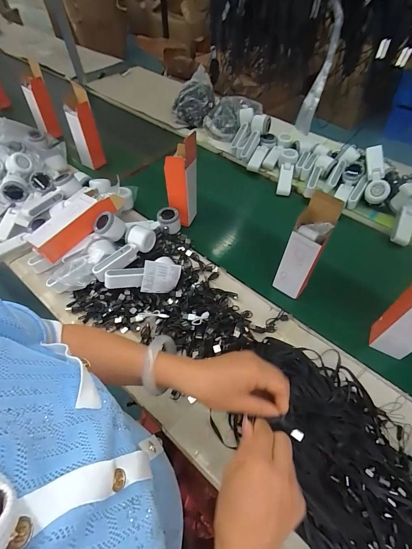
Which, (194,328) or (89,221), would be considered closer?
(194,328)

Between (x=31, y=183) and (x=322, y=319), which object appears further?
(x=31, y=183)

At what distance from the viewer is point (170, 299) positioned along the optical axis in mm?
671

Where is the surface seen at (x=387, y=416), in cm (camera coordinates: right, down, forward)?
(31.9, 24.8, 51.0)

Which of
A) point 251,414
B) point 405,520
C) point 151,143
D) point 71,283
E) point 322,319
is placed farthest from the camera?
point 151,143

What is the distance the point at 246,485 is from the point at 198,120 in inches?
43.70

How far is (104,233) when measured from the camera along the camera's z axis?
67.7 centimetres

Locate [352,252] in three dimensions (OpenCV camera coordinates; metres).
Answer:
(0.396, -0.061, 0.788)

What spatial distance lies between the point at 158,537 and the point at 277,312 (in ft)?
1.548

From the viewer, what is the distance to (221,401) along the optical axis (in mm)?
325

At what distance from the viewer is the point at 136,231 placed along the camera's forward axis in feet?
2.282

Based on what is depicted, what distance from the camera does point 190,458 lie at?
48.7 centimetres

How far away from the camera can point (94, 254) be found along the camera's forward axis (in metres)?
0.643

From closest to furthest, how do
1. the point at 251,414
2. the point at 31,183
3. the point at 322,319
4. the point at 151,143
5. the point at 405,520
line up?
the point at 251,414, the point at 405,520, the point at 322,319, the point at 31,183, the point at 151,143

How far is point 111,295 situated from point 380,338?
1.857 feet

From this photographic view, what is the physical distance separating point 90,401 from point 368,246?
77.4cm

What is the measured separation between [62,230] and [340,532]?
0.746 metres

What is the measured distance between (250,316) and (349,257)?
1.153 ft

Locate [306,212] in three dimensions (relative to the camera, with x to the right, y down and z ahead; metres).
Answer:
(0.194, -0.119, 0.559)

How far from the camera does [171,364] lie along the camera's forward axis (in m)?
0.344

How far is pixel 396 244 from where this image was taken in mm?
765

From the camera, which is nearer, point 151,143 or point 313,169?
point 313,169

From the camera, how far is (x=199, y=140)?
3.419 feet
